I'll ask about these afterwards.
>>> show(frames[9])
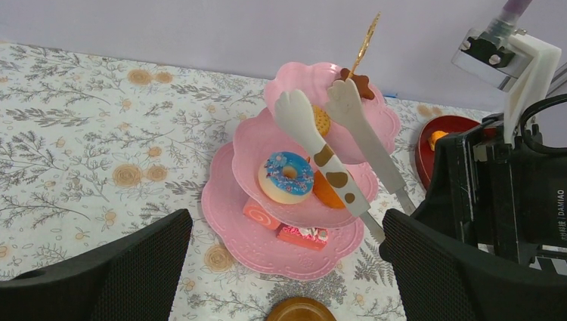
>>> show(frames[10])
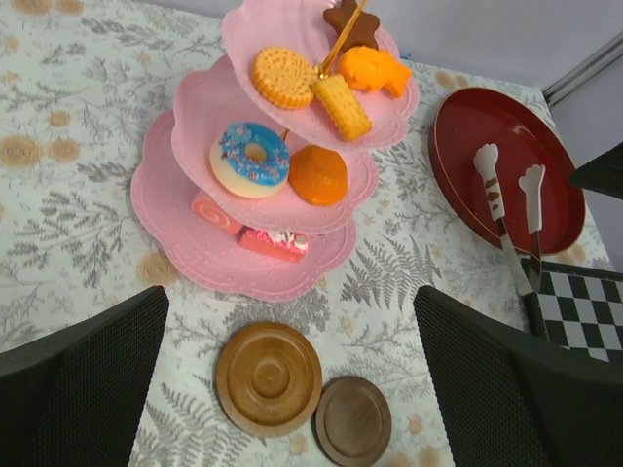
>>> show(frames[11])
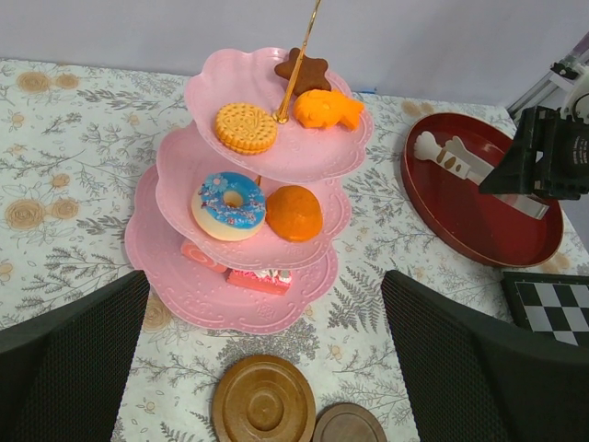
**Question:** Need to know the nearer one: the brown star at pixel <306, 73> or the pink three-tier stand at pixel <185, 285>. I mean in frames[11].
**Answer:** The brown star

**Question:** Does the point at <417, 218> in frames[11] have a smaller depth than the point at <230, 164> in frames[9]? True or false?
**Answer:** False

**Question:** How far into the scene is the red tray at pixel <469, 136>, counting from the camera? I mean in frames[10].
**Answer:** Approx. 690 mm

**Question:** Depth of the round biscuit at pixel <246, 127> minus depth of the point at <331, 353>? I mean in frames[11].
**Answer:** Approx. -167 mm

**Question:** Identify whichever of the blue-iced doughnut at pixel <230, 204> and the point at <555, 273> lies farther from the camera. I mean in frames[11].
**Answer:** The point at <555, 273>

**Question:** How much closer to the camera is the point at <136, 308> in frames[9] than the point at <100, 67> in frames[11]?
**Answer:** 461 mm

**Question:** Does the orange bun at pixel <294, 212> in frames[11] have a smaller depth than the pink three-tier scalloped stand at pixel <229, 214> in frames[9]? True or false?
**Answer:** True

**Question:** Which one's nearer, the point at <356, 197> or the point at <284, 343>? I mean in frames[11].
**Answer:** The point at <284, 343>

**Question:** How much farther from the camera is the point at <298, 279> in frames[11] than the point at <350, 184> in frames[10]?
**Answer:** 75 mm

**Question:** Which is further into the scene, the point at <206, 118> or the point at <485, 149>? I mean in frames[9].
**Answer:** The point at <206, 118>

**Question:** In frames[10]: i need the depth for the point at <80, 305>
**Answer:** Approx. 376 mm

